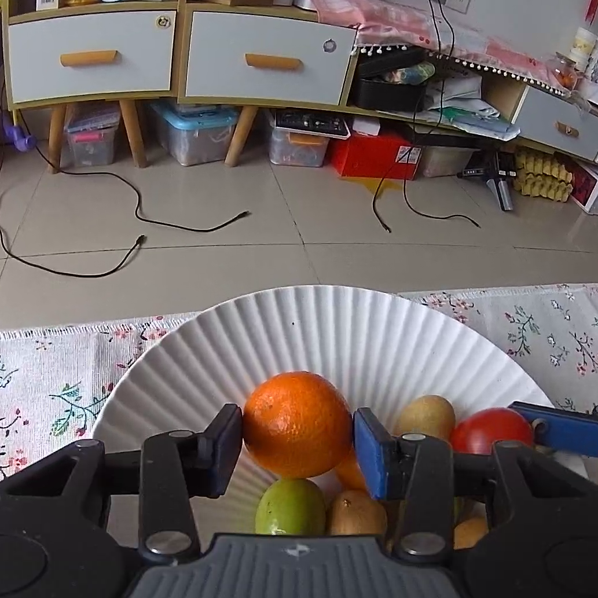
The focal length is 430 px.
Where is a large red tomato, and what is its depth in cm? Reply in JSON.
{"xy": [475, 435], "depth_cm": 15.6}
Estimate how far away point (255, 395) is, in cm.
15.2
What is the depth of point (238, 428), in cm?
13.5
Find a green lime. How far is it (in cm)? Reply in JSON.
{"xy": [292, 508], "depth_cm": 14.3}
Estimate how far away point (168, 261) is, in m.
0.75
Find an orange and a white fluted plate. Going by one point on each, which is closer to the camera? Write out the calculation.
Orange: pixel (295, 417), depth ≈ 14.1 cm
White fluted plate: pixel (385, 349), depth ≈ 20.6 cm
Depths: 14.1 < 20.6
Closer: orange
